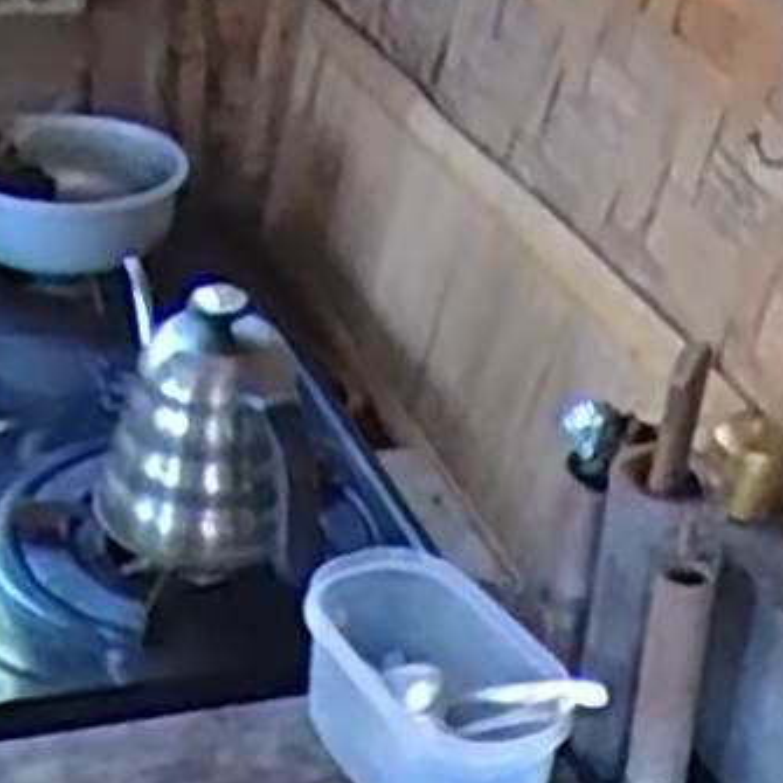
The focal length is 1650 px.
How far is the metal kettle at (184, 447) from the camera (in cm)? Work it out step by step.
Opposite edges: (207, 283), (207, 578)
Actual size: about 18.2 cm
Apparent size = 578 - 283 = 295 px
Depth = focal length * actual size / apparent size = 1650 * 18.2 / 295 = 101.8 cm
